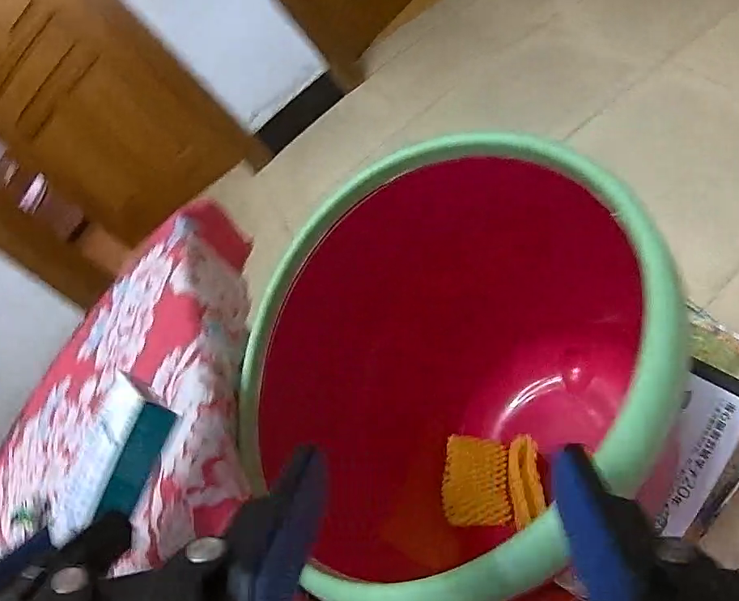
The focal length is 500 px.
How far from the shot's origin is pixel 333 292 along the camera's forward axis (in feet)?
1.083

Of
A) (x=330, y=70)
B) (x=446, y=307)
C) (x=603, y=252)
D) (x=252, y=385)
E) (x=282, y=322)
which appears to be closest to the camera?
(x=603, y=252)

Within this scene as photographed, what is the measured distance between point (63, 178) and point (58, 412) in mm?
1951

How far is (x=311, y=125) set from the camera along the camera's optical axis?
1.763 m

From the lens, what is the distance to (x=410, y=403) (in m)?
0.390

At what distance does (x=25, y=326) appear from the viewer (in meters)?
1.712

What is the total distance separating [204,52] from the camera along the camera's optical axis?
147.0 cm

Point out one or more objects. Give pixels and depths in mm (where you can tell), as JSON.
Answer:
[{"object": "box", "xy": [114, 466], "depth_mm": 164}, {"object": "yellow foam net", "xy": [486, 481]}]

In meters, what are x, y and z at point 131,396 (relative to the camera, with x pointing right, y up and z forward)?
(-0.094, -0.035, 0.176)

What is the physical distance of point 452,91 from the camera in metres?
1.355

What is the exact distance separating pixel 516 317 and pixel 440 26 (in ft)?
5.544

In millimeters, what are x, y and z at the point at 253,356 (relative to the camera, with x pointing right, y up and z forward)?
(-72, -34, 300)

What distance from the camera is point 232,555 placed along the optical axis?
0.075m

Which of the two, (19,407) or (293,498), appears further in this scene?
(19,407)

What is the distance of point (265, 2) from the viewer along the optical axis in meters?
1.443

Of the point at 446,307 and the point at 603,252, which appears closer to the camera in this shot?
the point at 603,252

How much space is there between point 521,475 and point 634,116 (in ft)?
2.902

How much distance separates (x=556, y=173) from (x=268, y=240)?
4.255 ft
